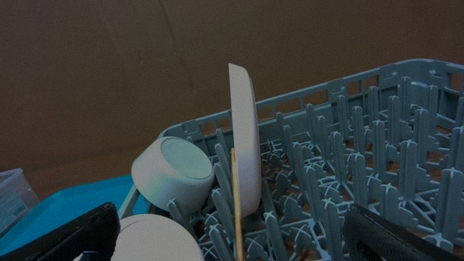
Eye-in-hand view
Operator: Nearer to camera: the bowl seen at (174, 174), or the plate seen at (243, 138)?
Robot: The plate
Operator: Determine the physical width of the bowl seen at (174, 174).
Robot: 4.3 inches
